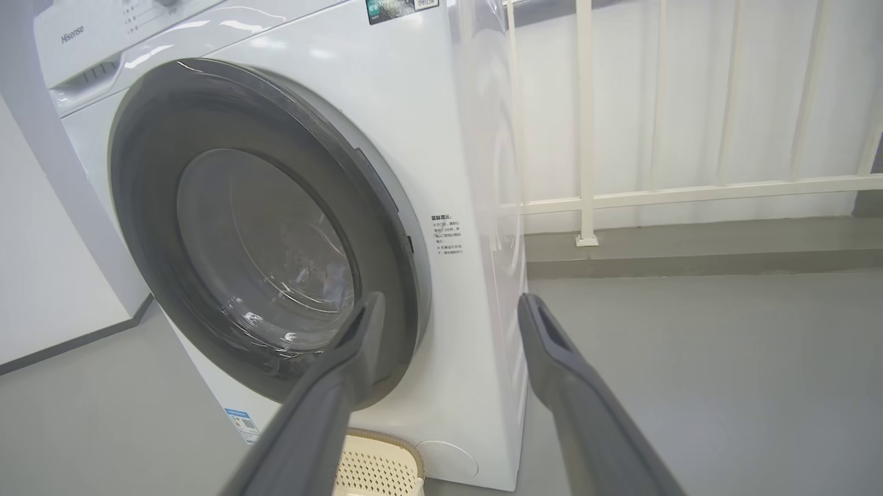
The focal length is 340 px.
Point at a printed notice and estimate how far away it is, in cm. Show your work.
Position in the image: (445, 226)
Endpoints: (445, 214), (449, 255)
Size in the image = sqrt((449 - 445)**2 + (255 - 214)**2) = 41 px
True size ~ 4.5 cm
Depth = focal length * true size / size in the image = 340 * 4.5 / 41 = 37.3 cm
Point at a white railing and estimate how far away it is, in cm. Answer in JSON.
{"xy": [700, 193], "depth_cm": 95.6}
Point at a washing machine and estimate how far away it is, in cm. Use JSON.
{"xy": [290, 126], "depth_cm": 31.1}
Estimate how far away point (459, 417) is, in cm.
46.8
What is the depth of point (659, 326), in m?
0.820
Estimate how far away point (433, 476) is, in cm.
54.7
